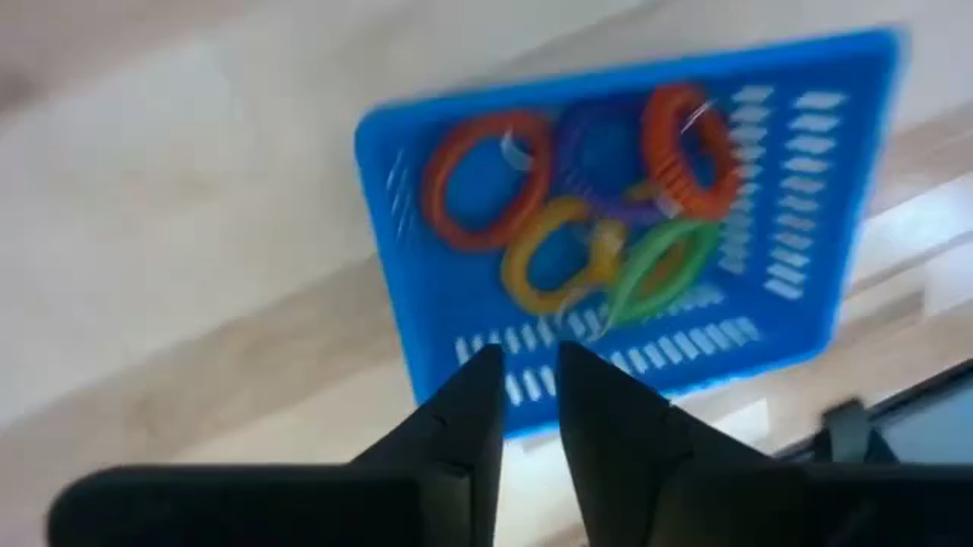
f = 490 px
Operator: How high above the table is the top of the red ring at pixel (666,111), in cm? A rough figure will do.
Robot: It reaches 4 cm.
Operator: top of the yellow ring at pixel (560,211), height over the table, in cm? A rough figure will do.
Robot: It reaches 2 cm.
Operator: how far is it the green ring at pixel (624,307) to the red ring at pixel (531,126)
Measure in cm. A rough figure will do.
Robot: Roughly 8 cm in a straight line.
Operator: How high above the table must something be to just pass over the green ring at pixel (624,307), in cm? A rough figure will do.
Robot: Its top is 4 cm up.
